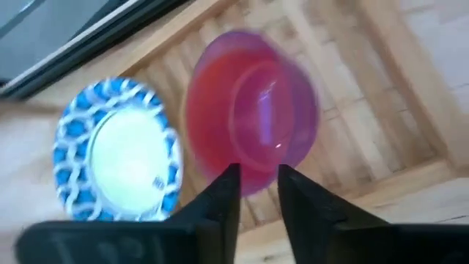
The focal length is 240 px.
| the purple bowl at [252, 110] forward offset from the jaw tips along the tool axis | 109 mm |
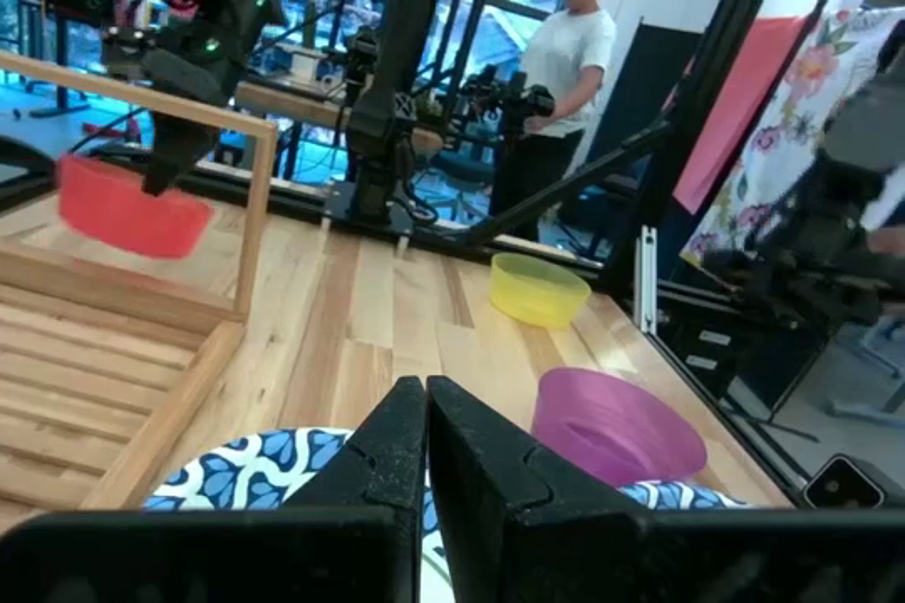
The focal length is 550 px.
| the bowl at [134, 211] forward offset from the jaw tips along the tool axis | 334 mm |
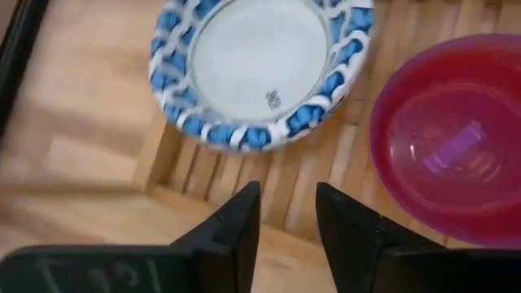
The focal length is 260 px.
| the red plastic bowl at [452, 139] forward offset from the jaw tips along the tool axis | 82 mm |
